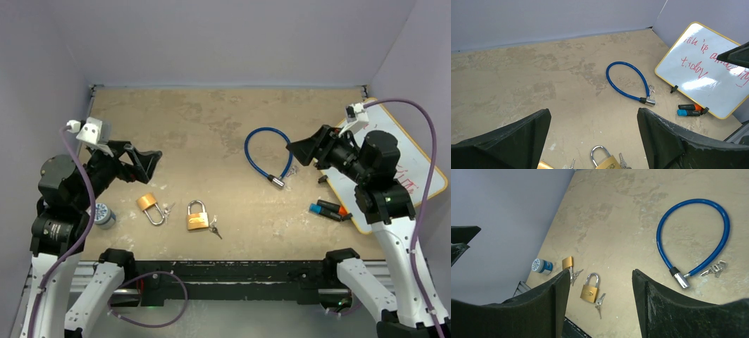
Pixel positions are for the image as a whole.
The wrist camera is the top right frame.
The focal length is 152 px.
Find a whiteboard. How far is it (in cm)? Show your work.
Position in the image: (703, 70)
Edge pixels: (690, 99), (731, 40)
Apparent size = √((731 - 690)² + (99 - 40)²) = 72 px
True size ≈ 28.1 cm
Distance = focal length × true size / apparent size = 152 × 28.1 / 72 = 59.3 cm
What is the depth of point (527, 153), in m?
0.103
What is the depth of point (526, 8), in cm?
56.7
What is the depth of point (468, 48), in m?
0.577
